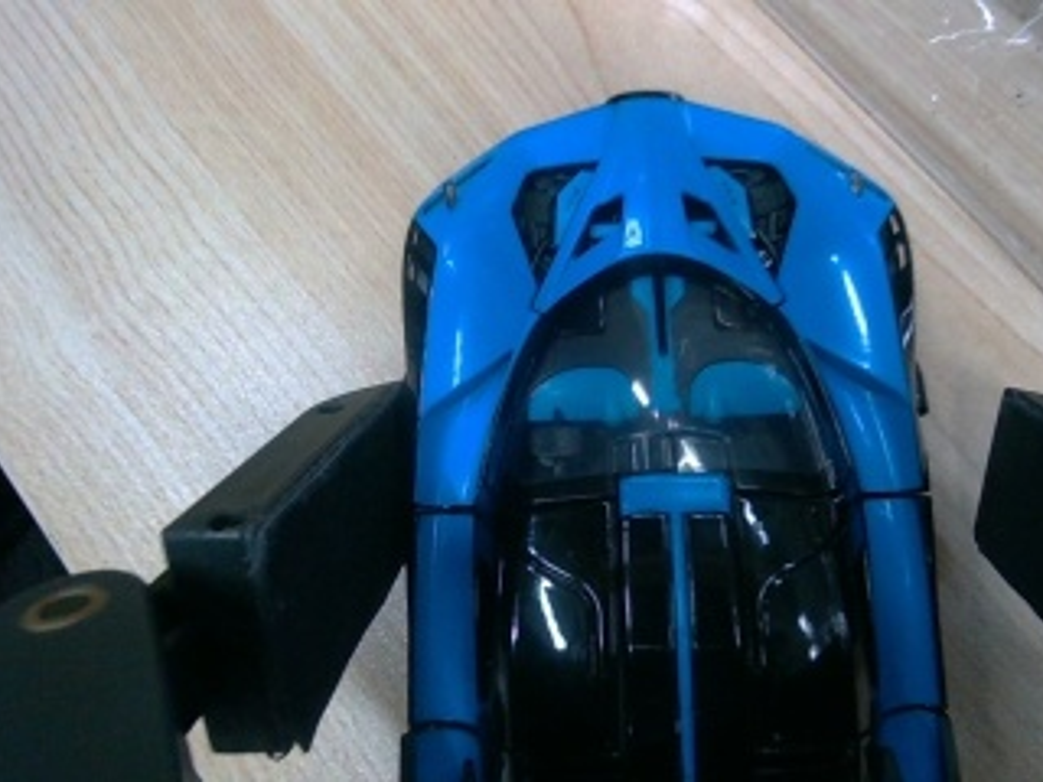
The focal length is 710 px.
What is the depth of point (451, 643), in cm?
7.4
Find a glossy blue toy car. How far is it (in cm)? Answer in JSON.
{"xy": [676, 614], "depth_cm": 6.7}
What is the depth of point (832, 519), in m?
0.07
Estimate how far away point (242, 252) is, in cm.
11.9
